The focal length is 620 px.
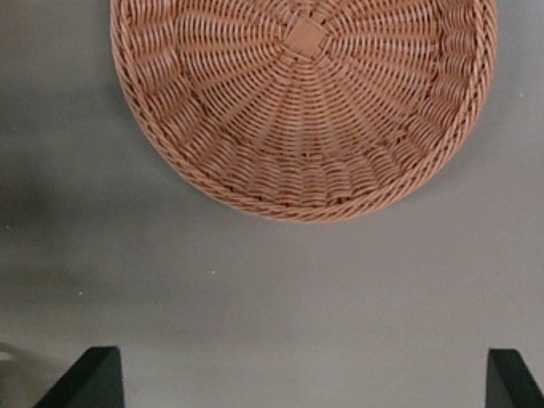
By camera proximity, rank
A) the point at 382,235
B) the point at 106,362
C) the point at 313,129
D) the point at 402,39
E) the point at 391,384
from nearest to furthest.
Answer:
the point at 106,362 → the point at 402,39 → the point at 313,129 → the point at 382,235 → the point at 391,384

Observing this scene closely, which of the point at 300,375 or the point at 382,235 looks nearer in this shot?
the point at 382,235

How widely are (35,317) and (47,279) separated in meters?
0.046

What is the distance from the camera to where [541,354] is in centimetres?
58.6

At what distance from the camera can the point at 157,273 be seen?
61.6 centimetres

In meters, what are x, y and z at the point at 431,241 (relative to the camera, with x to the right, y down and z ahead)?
(0.147, 0.035, 0.560)

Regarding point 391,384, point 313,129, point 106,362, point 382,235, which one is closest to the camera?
point 106,362

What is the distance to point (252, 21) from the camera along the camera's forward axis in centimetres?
50.1

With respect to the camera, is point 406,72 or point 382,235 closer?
point 406,72

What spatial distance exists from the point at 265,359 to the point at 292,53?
308 mm

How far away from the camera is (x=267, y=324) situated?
2.032 ft

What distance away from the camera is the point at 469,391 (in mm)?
613

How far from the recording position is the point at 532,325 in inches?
22.69

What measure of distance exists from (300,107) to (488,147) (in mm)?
167

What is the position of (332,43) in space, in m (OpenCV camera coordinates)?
(0.050, -0.131, 0.496)

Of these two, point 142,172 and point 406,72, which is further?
point 142,172

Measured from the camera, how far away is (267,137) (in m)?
0.537

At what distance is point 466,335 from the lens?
59.1 centimetres

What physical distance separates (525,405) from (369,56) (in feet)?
1.353

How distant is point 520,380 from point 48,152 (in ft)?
1.739

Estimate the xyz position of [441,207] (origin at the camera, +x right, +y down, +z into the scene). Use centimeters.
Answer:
(15.3, 0.4, 54.7)

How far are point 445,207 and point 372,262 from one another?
0.086 meters

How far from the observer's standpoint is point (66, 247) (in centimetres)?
62.0
